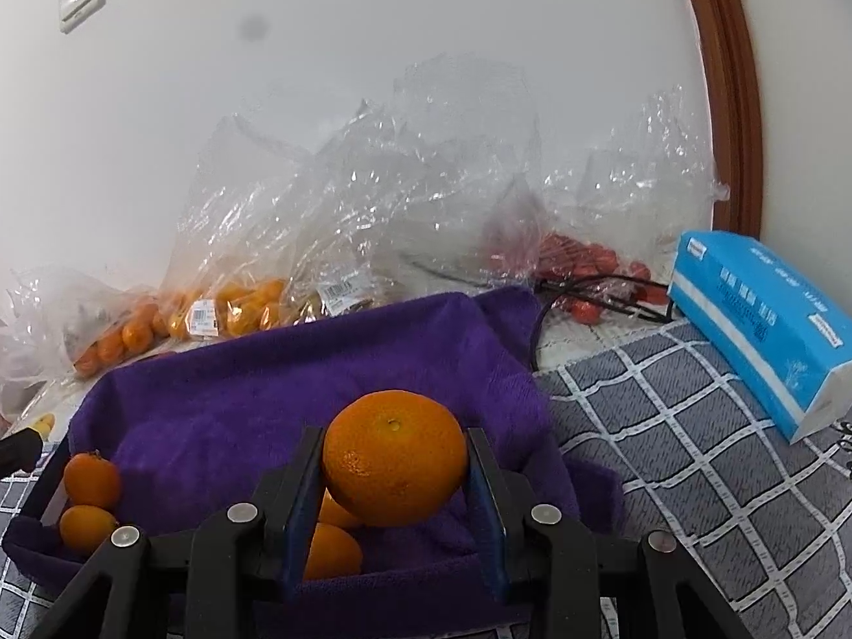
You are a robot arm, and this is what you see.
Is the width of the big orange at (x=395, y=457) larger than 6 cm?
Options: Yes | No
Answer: No
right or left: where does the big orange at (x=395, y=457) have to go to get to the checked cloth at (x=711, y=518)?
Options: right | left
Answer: right
